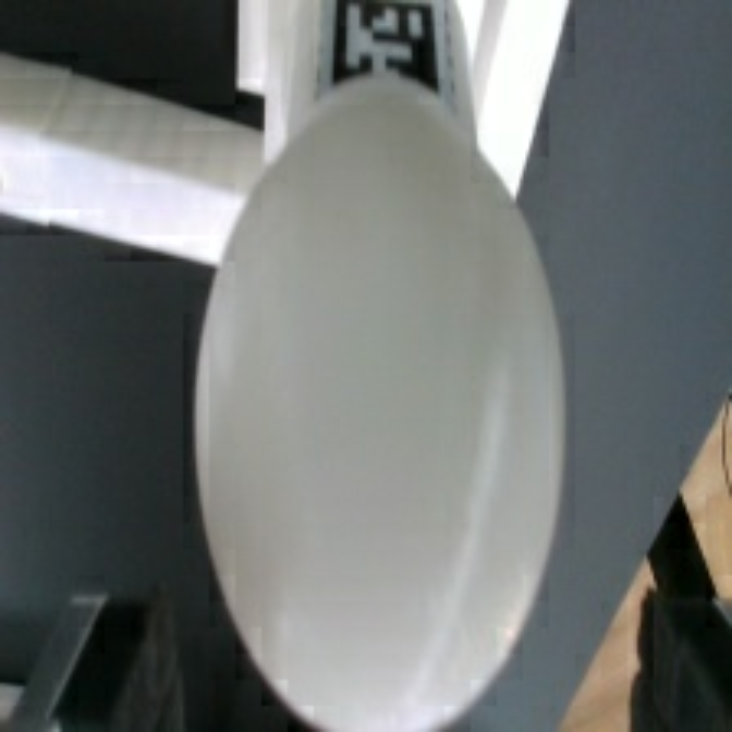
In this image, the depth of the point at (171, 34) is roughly 0.198 meters.
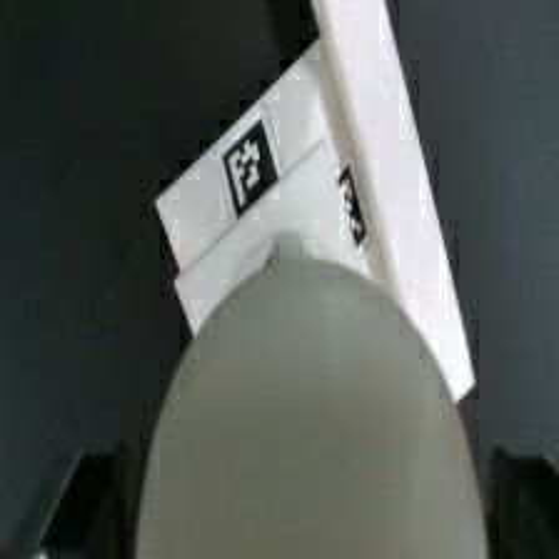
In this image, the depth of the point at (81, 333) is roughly 0.195 meters.
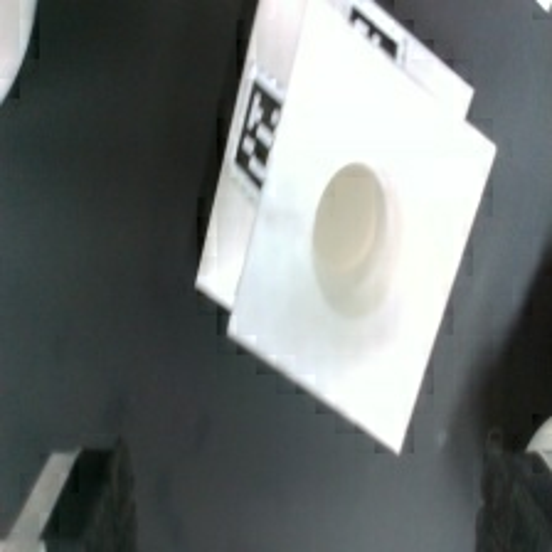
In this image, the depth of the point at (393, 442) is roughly 0.116 meters.
